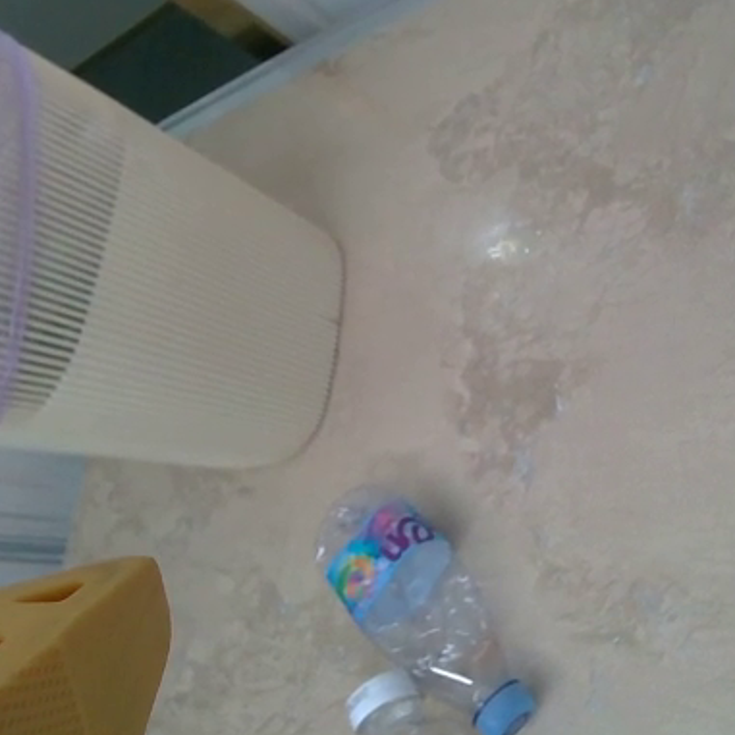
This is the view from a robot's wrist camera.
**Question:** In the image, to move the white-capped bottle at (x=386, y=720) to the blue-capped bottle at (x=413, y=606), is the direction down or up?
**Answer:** up

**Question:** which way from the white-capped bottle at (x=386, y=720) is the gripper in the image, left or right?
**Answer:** right

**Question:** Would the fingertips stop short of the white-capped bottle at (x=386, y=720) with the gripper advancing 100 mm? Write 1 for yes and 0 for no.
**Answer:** 1

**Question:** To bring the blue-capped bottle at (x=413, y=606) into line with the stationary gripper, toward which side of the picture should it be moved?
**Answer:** right

